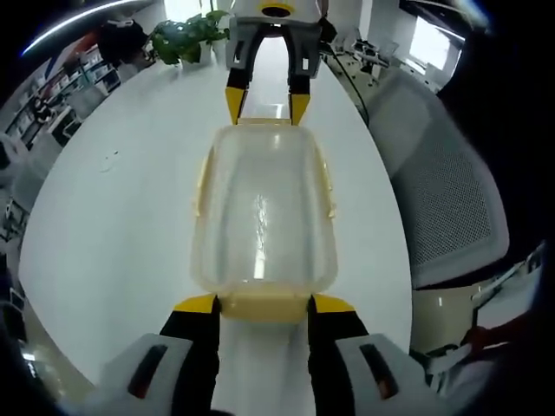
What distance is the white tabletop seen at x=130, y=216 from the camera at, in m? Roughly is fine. It's about 0.24m away.
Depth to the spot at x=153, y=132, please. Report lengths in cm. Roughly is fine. Its depth is about 34cm.
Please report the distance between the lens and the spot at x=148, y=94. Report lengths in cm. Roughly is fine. Somewhere near 48cm.
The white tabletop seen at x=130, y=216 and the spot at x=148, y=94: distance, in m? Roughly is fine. Estimated: 0.56m.
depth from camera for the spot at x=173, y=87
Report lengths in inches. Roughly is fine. Around 19in.
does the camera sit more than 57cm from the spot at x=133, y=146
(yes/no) no
